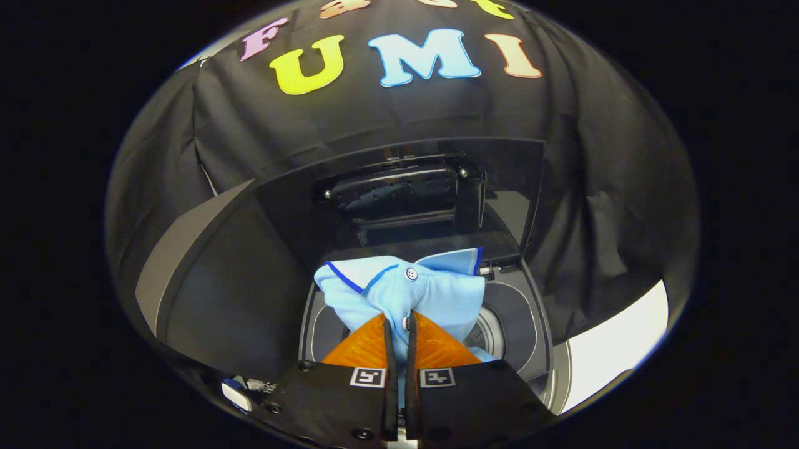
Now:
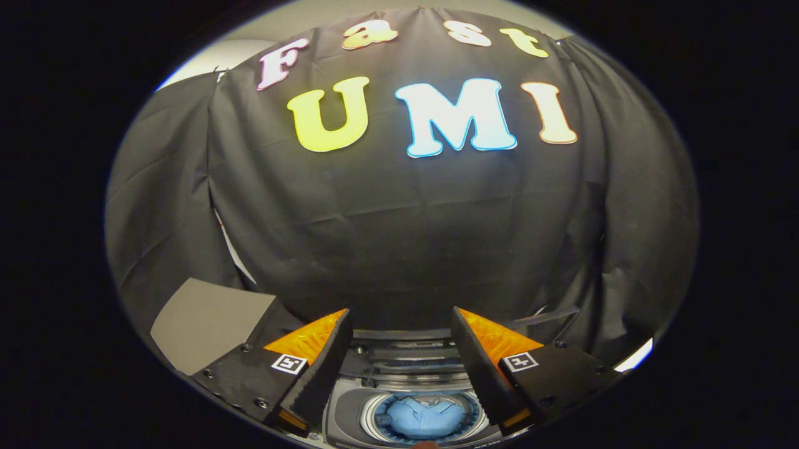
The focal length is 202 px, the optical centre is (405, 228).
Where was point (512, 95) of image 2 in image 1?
[475, 40]
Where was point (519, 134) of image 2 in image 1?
[482, 66]
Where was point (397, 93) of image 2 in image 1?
[369, 43]
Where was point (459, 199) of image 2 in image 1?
[431, 118]
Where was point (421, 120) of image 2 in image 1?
[391, 59]
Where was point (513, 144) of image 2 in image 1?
[477, 74]
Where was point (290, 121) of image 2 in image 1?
[272, 76]
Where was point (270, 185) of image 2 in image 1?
[255, 130]
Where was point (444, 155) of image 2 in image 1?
[414, 83]
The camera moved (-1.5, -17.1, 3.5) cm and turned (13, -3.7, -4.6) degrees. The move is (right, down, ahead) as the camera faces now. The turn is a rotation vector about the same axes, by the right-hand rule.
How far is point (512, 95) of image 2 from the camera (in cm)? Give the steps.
Same point in image 1: (475, 40)
Lens distortion: too large to triangulate
Depth by eye ≈ 43.4 cm
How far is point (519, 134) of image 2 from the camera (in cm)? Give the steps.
Same point in image 1: (482, 66)
Lens distortion: too large to triangulate
Depth by eye ≈ 49.2 cm
